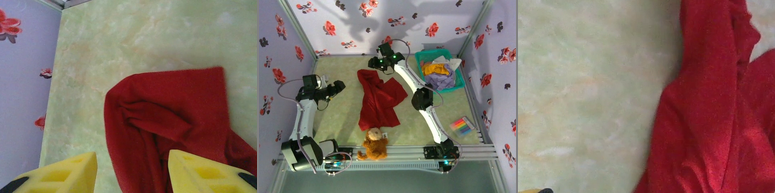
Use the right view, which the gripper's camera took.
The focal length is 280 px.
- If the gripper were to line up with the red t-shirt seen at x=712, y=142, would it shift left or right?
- right
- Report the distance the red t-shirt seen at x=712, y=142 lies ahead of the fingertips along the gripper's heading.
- 154 millimeters
